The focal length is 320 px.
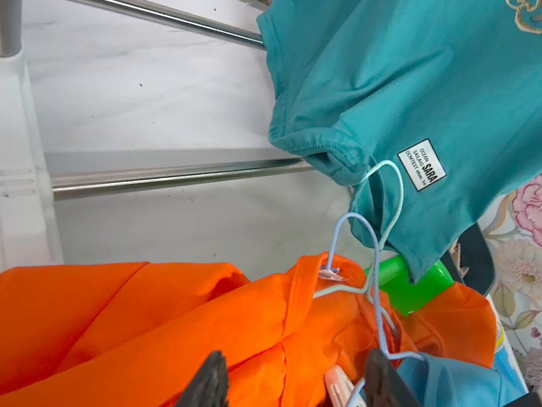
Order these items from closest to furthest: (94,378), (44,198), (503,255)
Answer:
(94,378)
(44,198)
(503,255)

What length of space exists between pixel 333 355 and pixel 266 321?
0.07 metres

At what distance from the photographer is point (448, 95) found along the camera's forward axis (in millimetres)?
293

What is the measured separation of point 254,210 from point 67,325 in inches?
8.12

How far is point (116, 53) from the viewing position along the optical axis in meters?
0.30

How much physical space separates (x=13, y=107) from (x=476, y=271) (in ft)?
2.07

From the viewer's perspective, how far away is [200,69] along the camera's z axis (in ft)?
1.17

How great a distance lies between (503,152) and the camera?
0.941 ft

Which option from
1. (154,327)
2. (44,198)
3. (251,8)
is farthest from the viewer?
(251,8)

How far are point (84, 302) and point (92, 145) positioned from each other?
0.488 ft

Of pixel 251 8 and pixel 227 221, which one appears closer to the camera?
pixel 227 221

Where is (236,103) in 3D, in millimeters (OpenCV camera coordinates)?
(-39, -110, 373)

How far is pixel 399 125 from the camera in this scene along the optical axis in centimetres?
31.4

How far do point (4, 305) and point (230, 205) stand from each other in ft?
0.64

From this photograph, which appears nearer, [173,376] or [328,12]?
[173,376]

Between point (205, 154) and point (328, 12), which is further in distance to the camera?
point (328, 12)

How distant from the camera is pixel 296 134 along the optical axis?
28.3 centimetres

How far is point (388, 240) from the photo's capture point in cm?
29.6

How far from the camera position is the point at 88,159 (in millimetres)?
256

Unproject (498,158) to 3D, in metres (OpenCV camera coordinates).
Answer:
(0.224, -0.041, 0.290)

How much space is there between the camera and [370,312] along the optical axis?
0.794 ft

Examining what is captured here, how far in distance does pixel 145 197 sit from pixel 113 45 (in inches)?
5.55

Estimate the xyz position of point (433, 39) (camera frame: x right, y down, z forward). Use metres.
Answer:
(0.165, -0.155, 0.301)
